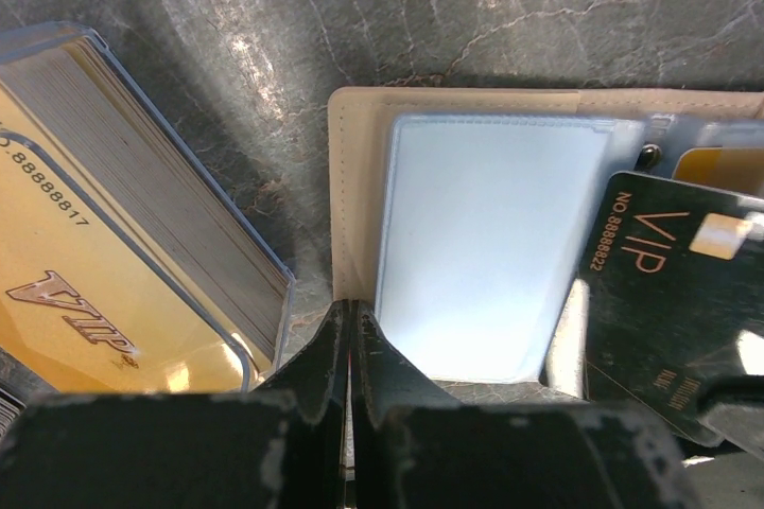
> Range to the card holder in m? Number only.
0.129
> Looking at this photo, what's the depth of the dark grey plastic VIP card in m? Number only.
0.119
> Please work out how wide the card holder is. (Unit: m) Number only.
0.056
